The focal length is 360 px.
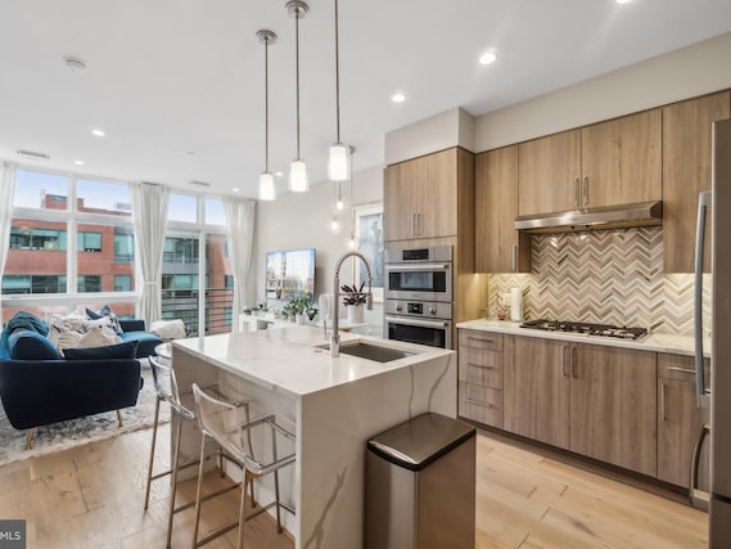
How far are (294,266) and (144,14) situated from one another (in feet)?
13.6

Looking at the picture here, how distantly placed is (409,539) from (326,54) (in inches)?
107

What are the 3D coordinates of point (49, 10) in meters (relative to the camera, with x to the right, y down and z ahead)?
(-1.78, -1.48, 1.95)

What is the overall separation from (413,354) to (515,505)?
1.13 meters

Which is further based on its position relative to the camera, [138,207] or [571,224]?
[138,207]

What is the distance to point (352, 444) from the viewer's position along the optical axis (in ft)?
4.89

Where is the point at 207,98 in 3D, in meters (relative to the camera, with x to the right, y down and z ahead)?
(-1.34, -1.49, 3.00)

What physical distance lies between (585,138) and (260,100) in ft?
8.57

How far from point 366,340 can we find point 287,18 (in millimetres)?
1953

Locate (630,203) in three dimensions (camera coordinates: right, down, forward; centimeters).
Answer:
(183, -49, 262)

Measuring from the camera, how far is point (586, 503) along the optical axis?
223cm

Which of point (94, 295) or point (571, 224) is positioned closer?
point (571, 224)

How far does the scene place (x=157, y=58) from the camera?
2.41 meters

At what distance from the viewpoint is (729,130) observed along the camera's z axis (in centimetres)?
117

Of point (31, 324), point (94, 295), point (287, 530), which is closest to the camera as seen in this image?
point (287, 530)

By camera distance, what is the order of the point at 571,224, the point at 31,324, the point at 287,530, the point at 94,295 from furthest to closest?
the point at 94,295, the point at 31,324, the point at 571,224, the point at 287,530

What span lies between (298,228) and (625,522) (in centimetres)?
522

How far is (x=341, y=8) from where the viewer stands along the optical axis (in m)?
2.01

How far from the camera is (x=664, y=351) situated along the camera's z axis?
229 cm

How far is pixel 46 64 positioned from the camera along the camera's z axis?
96.4 inches

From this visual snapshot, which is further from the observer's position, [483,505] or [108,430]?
[108,430]

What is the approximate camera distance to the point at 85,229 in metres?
5.21

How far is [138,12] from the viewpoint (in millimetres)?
1975
